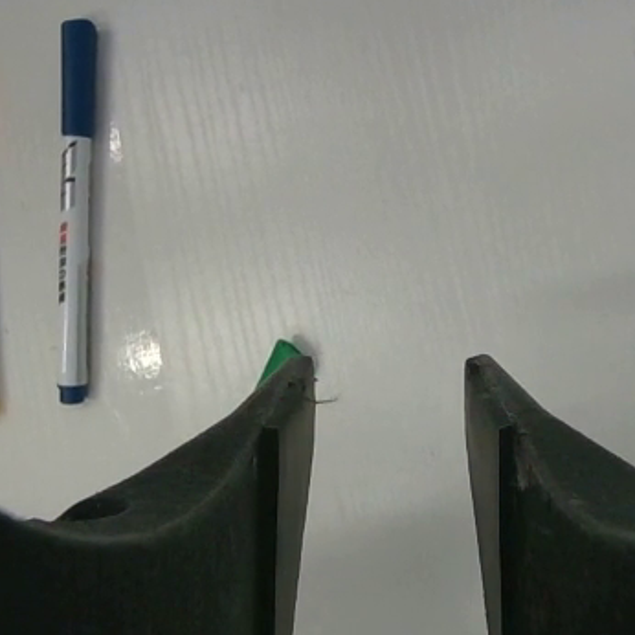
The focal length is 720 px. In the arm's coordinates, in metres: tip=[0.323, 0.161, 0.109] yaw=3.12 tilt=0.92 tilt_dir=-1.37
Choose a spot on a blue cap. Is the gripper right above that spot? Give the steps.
Blue cap: at (77, 35)
Spot straight below the gripper: (467, 340)
Offset right in the image ≈ -0.138 m
Offset up in the image ≈ 0.109 m
Image right, in the arm's axes = (cos(yaw), sin(yaw)) = (cos(3.12), sin(3.12)) = (-1.000, 0.022)
Image up, in the arm's axes = (-sin(yaw), cos(yaw)) = (-0.022, -1.000)
Move = offset right · image right + offset up · image up = -0.138 · (-1.000, 0.022) + 0.109 · (-0.022, -1.000) = (0.136, -0.112) m
Target = tip + move = (0.323, 0.161) + (0.136, -0.112) = (0.459, 0.049) m
Distance to move = √(0.136² + (-0.112)²) = 0.176 m
Lined up (within 0.02 m)? 0.176 ≥ 0.02, so no
